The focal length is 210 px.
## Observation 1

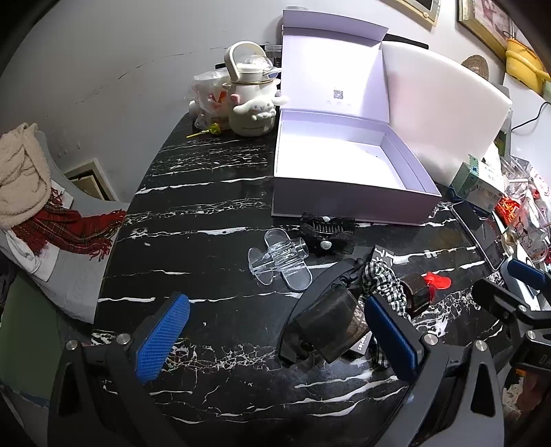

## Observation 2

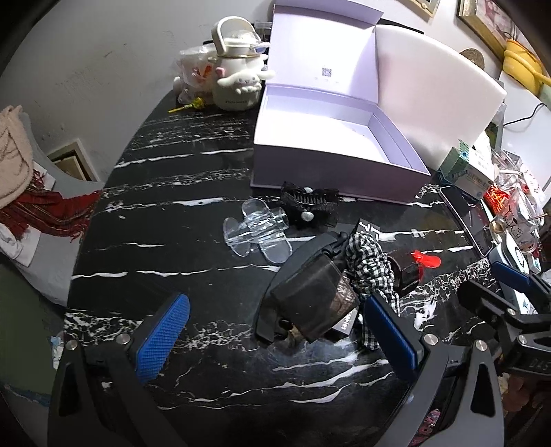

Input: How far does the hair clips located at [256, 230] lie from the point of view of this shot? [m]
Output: Approximately 0.187 m
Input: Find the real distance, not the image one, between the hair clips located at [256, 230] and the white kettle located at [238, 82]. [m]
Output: Approximately 0.270 m
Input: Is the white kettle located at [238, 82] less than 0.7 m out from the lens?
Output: Yes
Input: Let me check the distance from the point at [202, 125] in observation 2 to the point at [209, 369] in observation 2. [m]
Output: Approximately 0.360 m
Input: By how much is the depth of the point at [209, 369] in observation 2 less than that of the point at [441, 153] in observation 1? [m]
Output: 0.157 m
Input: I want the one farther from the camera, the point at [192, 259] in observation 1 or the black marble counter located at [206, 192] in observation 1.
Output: The black marble counter located at [206, 192] in observation 1
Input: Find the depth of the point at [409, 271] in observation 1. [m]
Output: Approximately 0.210 m
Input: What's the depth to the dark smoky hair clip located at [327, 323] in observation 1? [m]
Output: Approximately 0.131 m
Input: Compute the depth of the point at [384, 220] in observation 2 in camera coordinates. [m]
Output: Approximately 0.233 m
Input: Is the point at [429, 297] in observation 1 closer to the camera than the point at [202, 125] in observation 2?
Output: Yes
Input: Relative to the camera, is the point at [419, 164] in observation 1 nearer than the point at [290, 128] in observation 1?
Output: Yes
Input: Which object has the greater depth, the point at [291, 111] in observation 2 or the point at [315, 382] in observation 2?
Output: The point at [291, 111] in observation 2
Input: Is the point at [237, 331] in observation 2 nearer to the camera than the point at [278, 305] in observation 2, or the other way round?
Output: The point at [278, 305] in observation 2
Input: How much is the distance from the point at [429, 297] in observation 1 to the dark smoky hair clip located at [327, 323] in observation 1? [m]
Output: Approximately 0.112 m
